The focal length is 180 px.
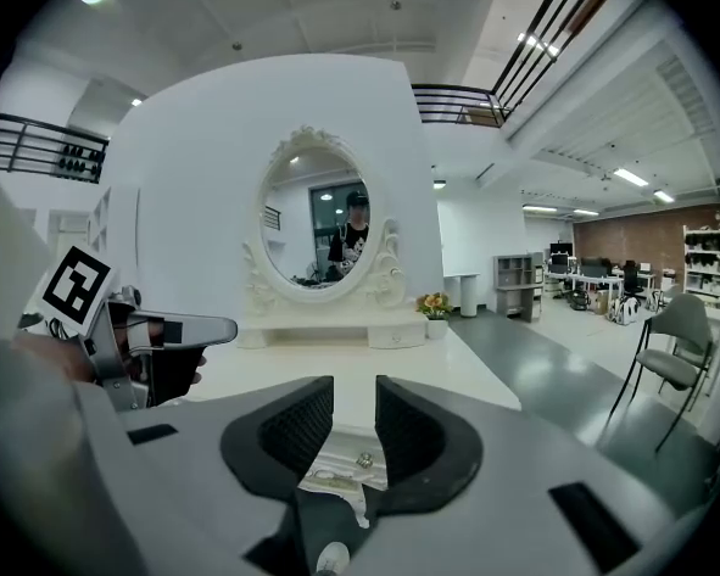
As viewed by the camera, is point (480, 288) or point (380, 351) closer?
point (380, 351)

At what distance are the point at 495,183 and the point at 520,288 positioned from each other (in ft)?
6.929

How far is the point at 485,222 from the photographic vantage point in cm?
304.0

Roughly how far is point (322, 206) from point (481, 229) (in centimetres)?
353.8

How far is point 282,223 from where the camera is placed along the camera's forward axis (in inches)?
26.90

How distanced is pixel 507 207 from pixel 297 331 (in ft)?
14.006

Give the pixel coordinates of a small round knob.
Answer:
(363,460)

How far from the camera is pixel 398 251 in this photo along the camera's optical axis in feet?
2.078

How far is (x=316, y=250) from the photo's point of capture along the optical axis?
68.1cm

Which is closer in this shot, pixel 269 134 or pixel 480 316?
pixel 269 134

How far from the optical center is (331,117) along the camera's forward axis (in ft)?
1.868

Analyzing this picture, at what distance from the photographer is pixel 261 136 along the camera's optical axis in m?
0.600

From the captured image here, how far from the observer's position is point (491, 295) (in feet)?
10.490

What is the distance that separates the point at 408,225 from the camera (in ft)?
2.043

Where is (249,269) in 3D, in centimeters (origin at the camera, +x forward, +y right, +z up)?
(67.8, -45.0, 7.4)

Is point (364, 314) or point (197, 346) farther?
point (364, 314)

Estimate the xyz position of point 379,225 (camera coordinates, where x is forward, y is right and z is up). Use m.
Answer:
(0.598, 0.066, 0.209)

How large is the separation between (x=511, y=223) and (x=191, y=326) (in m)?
4.434
